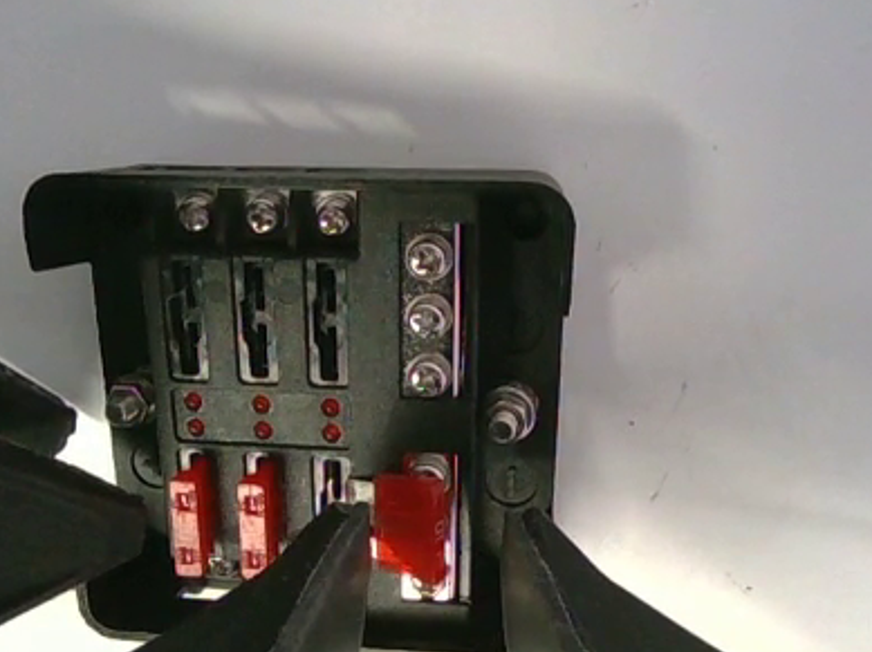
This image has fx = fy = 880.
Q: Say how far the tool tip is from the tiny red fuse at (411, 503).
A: 0.3 inches
